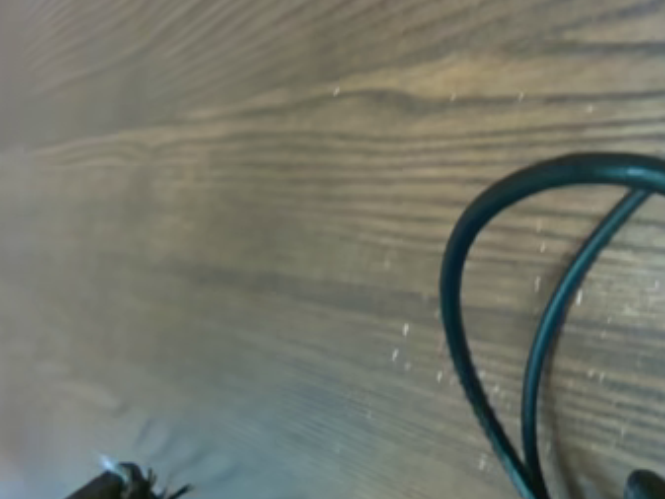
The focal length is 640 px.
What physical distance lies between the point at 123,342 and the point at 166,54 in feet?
0.565

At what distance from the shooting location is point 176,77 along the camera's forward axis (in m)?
0.329

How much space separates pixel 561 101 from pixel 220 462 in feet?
0.774

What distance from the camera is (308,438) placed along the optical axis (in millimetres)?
256

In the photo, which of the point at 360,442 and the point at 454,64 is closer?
the point at 454,64

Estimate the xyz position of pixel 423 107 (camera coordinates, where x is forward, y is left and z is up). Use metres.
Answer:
(0.201, -0.029, 0.045)

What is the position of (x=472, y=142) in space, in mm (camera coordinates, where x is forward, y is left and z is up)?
(186, -42, 31)

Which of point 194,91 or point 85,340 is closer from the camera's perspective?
point 194,91

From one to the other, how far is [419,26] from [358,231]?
71mm

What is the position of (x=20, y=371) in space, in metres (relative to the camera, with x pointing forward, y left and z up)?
(0.583, 0.269, -0.107)

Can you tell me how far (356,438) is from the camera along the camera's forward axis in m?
0.233

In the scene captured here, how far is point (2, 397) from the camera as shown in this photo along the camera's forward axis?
63.8cm

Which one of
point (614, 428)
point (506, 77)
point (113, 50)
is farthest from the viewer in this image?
point (113, 50)

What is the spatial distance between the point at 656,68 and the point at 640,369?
72mm

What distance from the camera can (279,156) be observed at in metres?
0.263

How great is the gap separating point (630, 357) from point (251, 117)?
0.185 meters

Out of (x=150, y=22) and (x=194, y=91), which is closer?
(x=194, y=91)

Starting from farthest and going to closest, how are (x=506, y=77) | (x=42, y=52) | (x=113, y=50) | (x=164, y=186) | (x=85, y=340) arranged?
(x=42, y=52) > (x=85, y=340) > (x=113, y=50) > (x=164, y=186) > (x=506, y=77)

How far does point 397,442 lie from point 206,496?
0.151 meters

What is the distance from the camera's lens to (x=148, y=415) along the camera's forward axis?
375 mm

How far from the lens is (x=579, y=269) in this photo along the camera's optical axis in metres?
0.158

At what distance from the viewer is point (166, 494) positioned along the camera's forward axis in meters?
0.362

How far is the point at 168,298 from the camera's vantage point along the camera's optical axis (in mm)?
347
